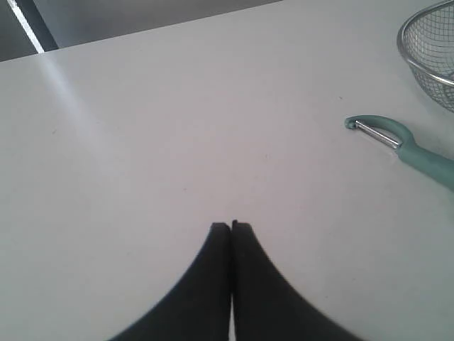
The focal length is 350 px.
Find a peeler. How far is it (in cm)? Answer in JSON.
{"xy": [404, 145], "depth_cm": 31.9}
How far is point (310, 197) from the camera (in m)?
0.302
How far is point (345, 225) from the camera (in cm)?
27.4
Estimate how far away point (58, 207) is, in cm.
34.9
